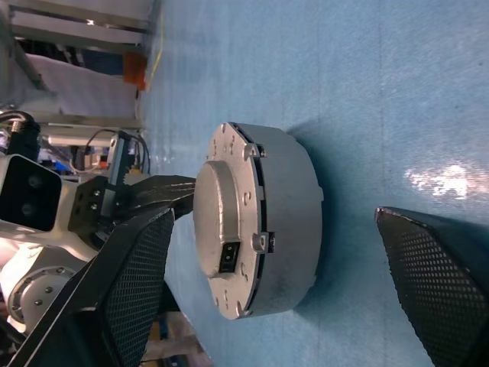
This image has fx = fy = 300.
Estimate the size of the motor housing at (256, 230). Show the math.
Physical span: about 8.4 cm
Edges: (253, 316), (261, 126)
Apparent span = sqrt((261 - 253)^2 + (316 - 126)^2) = 190 px
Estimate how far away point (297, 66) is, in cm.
16.6
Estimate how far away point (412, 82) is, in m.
0.101
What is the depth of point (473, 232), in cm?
8.7
